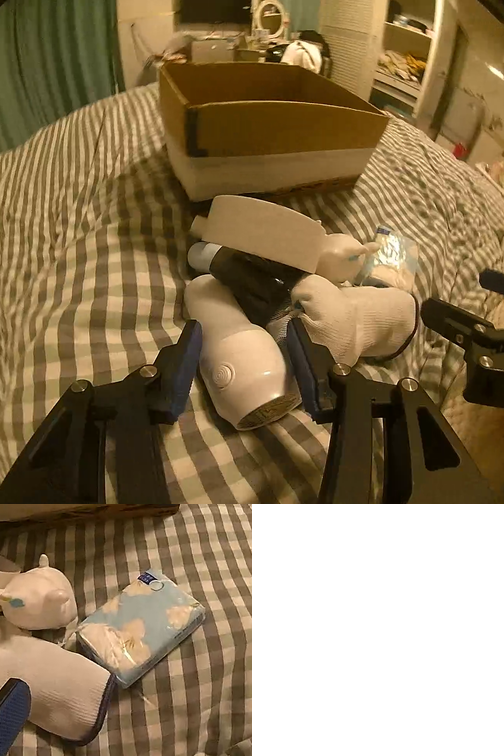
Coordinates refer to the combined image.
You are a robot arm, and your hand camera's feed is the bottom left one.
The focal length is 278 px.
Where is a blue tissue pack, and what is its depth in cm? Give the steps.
Position in the image: (142, 624)
Endpoints: (113, 597), (165, 656)
Span in the image = sqrt((165 - 113)^2 + (656 - 597)^2) = 79 px
True span ≈ 5.2 cm
Depth = focal length * true span / span in the image = 278 * 5.2 / 79 = 18.3 cm
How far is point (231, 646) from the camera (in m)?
0.18
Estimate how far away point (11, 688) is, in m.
0.09
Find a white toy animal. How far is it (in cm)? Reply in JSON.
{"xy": [39, 596], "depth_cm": 16.2}
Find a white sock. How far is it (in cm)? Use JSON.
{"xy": [11, 665], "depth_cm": 14.1}
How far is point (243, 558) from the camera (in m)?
0.23
